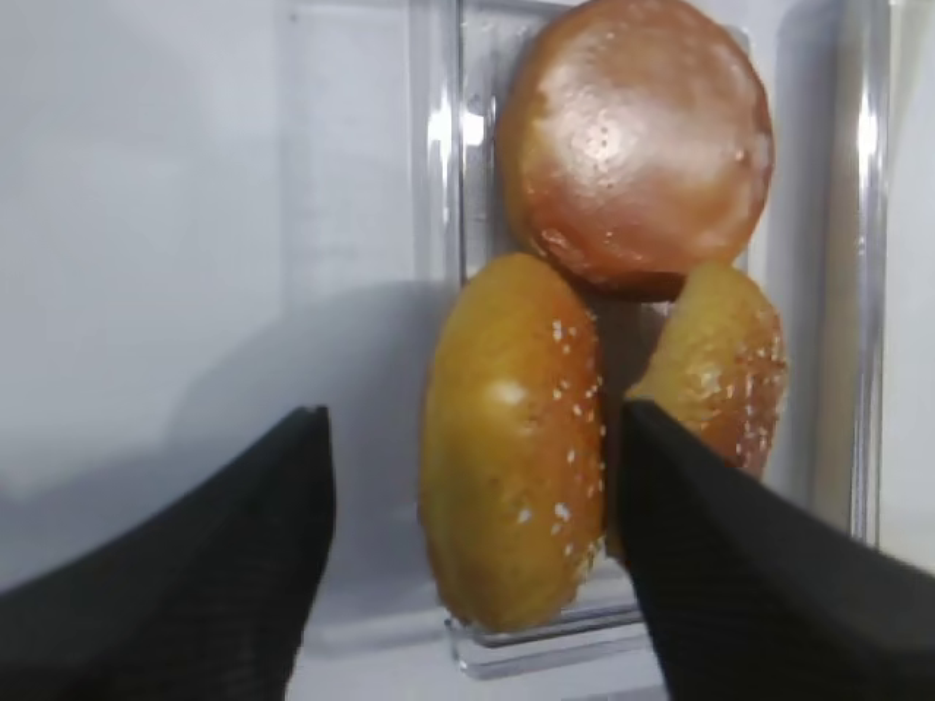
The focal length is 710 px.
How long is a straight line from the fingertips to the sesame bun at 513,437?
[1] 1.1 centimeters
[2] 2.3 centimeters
2

